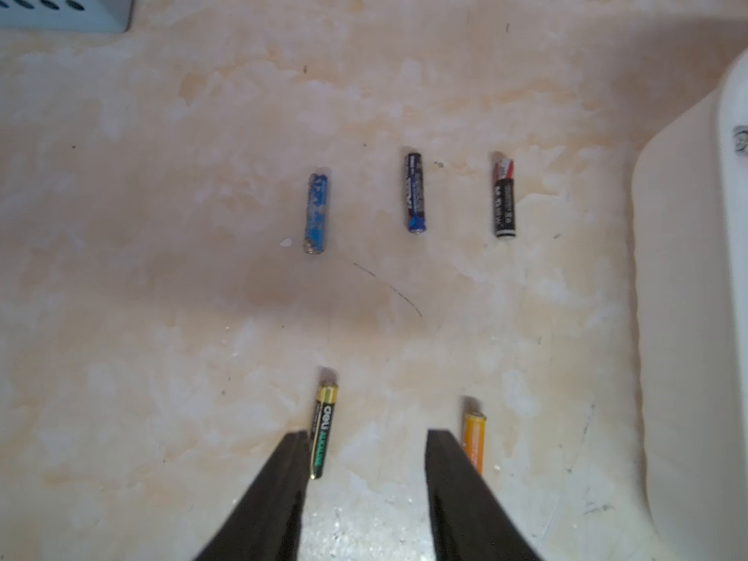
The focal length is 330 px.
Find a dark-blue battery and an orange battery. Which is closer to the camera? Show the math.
Dark-blue battery: at (414, 160), depth: about 19.1 cm
Orange battery: at (473, 432), depth: about 17.1 cm
Comparison: 17.1 < 19.1
Closer: orange battery
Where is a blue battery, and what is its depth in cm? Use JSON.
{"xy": [318, 187], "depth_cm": 18.9}
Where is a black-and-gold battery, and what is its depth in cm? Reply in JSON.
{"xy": [328, 389], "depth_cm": 17.7}
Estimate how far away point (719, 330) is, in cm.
13.1
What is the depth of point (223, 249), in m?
0.20
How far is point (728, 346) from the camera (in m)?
0.13
